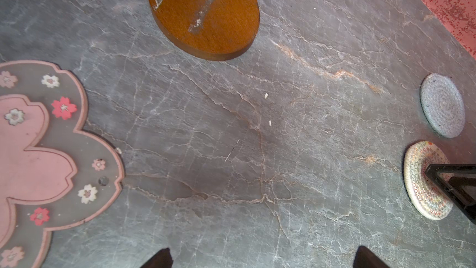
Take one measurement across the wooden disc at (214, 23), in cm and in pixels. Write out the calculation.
Real size ≈ 10.1 cm
Opposite edges: (157, 23), (258, 23)
Apparent size = 258 - 157 = 101 px
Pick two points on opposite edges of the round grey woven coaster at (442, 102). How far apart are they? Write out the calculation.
Real size ≈ 10.4 cm
Opposite edges: (430, 74), (455, 136)
Apparent size = sqrt((455 - 430)^2 + (136 - 74)^2) = 67 px
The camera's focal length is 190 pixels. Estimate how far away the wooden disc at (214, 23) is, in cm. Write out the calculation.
Depth = focal length * real size / apparent size = 190 * 10.1 / 101 = 19.0 cm
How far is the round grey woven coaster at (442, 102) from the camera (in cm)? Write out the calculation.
Depth = focal length * real size / apparent size = 190 * 10.4 / 67 = 29.5 cm
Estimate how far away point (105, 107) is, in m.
0.152
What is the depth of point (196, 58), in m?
0.186
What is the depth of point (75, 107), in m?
0.144
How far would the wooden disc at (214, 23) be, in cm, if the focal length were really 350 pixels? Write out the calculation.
Depth = focal length * real size / apparent size = 350 * 10.1 / 101 = 35.0 cm
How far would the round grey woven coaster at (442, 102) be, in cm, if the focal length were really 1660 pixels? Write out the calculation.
Depth = focal length * real size / apparent size = 1660 * 10.4 / 67 = 257.7 cm
